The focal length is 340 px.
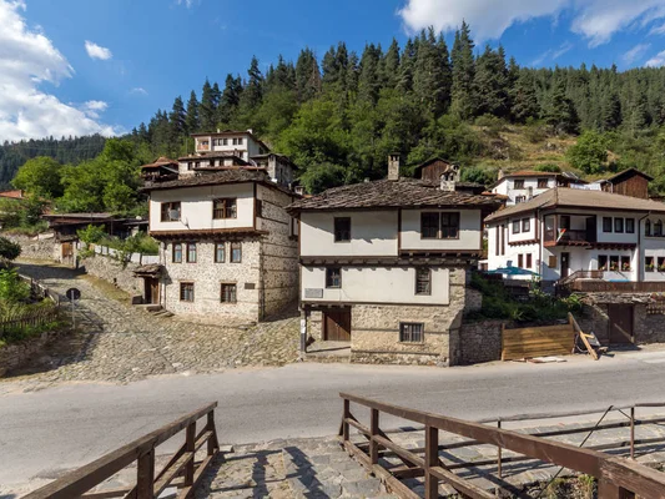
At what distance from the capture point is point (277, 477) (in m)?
6.43

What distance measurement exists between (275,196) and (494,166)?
174ft

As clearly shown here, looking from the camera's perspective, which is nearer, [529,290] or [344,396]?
[344,396]

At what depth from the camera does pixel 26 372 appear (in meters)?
15.8

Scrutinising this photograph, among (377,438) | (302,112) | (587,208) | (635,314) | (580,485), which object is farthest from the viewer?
(302,112)

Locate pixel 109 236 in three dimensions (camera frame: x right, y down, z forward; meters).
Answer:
(-23.70, -1.41, 36.62)

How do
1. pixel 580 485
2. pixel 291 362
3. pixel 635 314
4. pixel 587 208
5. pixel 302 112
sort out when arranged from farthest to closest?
1. pixel 302 112
2. pixel 587 208
3. pixel 635 314
4. pixel 291 362
5. pixel 580 485

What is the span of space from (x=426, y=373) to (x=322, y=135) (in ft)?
149

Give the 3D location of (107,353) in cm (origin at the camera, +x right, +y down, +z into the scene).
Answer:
(-1150, 534, 1768)

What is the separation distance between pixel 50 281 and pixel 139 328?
14.8 m

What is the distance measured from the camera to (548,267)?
1035 inches

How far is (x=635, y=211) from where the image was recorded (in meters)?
25.8

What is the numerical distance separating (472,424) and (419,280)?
46.1ft

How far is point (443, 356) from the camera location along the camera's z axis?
16.5 metres

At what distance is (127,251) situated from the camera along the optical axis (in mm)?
29696

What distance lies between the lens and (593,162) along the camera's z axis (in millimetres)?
61491

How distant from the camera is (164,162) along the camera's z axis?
190ft

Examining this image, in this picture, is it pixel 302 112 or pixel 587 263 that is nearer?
pixel 587 263

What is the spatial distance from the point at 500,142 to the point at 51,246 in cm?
7900

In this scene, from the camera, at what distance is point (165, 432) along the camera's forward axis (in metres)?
3.91

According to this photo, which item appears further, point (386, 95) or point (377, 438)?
point (386, 95)

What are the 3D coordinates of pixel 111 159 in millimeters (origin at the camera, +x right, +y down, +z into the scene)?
(-41079, -16912, 64174)

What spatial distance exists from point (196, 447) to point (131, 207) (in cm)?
5368
